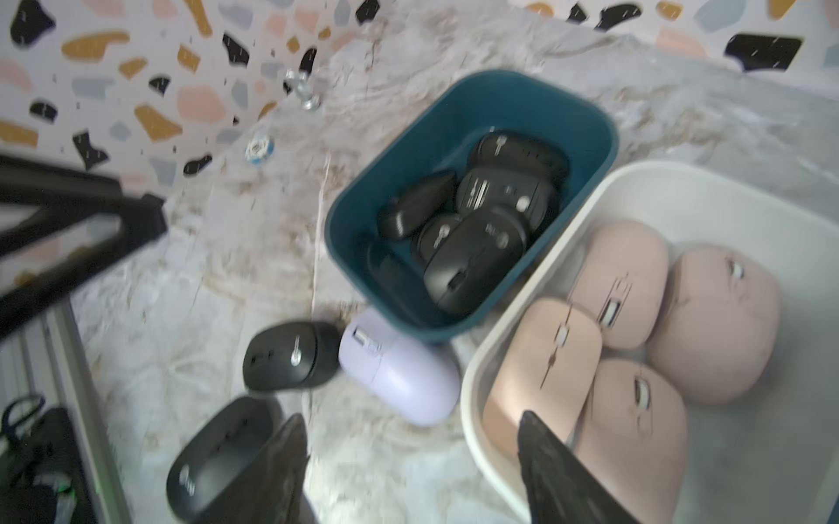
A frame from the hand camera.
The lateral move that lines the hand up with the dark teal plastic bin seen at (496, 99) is 8.4 cm to the right.
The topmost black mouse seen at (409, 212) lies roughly 19.5 cm from the fingertips.
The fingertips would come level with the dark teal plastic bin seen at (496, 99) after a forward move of 27.9 cm.
